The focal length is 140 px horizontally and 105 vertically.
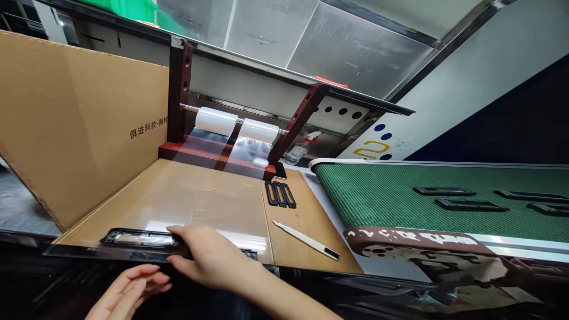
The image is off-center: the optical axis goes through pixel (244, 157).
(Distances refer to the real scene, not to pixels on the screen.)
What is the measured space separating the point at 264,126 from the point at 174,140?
0.310 meters

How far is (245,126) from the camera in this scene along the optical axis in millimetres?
419

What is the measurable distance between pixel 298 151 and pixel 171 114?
553 mm

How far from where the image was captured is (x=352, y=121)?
610 mm

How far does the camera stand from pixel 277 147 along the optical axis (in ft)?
1.585

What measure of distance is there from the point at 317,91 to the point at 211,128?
0.312 m

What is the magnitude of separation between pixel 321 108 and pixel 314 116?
0.157ft

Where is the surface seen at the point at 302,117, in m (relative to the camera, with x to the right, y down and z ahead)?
(0.165, -0.153, 0.394)

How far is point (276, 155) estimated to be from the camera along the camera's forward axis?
0.496m

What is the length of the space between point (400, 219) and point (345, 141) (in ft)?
1.523

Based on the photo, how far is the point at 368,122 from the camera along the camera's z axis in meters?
0.582

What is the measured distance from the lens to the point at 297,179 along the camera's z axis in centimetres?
58.3

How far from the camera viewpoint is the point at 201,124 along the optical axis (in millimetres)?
413

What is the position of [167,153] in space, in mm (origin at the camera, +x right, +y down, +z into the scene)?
(-260, -20, 463)

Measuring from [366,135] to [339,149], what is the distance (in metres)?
0.147

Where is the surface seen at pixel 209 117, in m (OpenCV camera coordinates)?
(-0.101, -0.153, 0.398)

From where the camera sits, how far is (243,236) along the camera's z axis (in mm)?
285

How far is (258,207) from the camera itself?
0.378m
